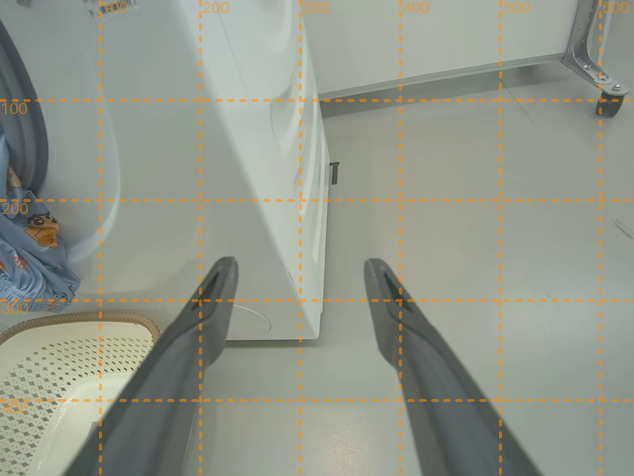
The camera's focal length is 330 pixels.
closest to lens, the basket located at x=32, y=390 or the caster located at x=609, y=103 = basket
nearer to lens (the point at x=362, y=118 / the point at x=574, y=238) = point at x=574, y=238
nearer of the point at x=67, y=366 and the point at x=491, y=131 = point at x=67, y=366
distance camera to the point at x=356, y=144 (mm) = 771
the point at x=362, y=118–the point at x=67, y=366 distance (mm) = 805
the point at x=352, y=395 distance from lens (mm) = 406
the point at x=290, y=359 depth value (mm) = 449
